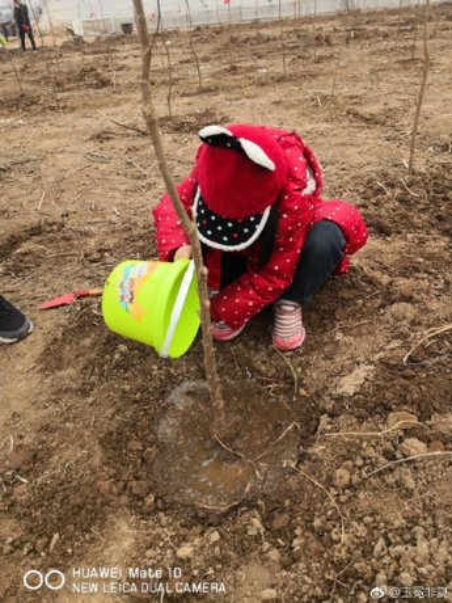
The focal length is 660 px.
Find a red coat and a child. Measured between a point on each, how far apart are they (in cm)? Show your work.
Red coat: pixel (287, 236), depth ≈ 152.7 cm
Child: pixel (261, 228), depth ≈ 142.1 cm
Offset across the image ≈ 6.6 cm
Depth offset = 152.7 - 142.1 = 10.6 cm
Straight-line distance = √(offset across the image² + depth offset²) = √(6.6² + 10.6²) = 12.5 cm
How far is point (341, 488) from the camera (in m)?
1.336
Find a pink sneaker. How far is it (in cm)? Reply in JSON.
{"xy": [287, 325], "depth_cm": 164.5}
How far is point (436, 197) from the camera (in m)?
2.138
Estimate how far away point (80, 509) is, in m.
1.354
